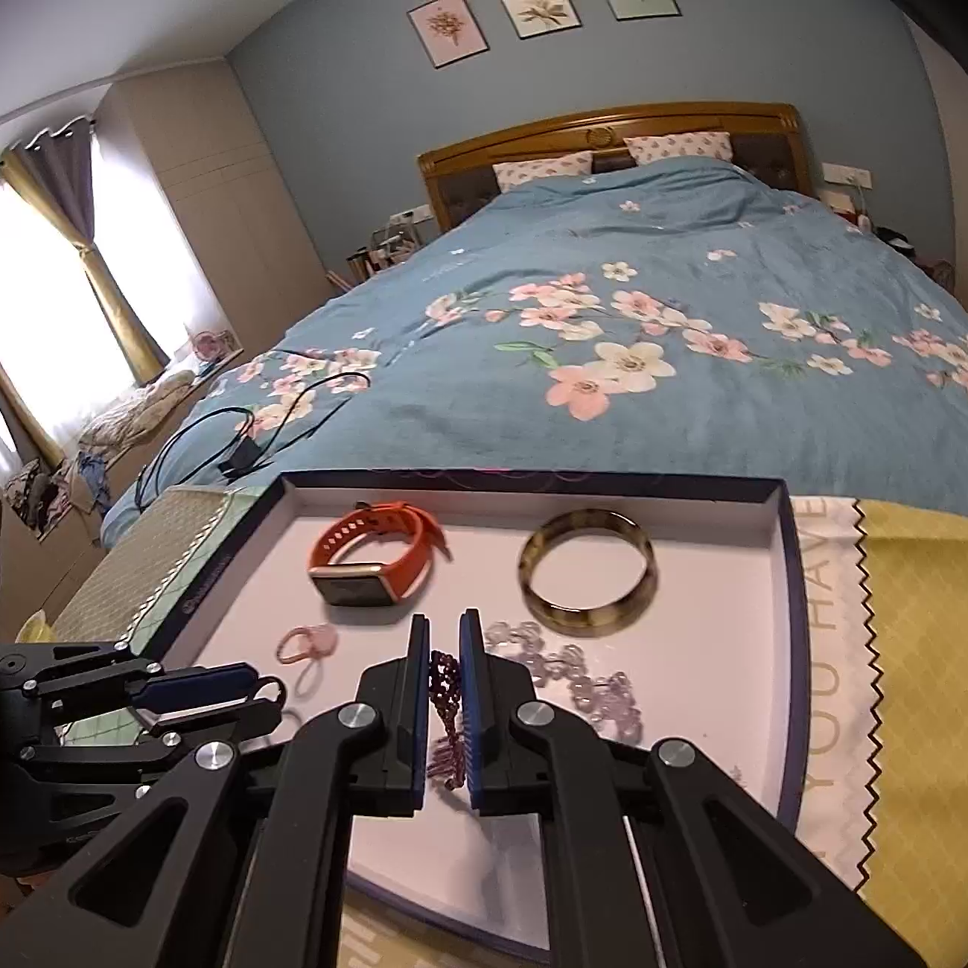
For the orange watch, the width is 2.7 inches.
Going straight from the tray at (717, 660) to the orange watch at (353, 583) covers 6.5 inches.
From where the picture was taken, the orange watch is about 8.5 inches away.
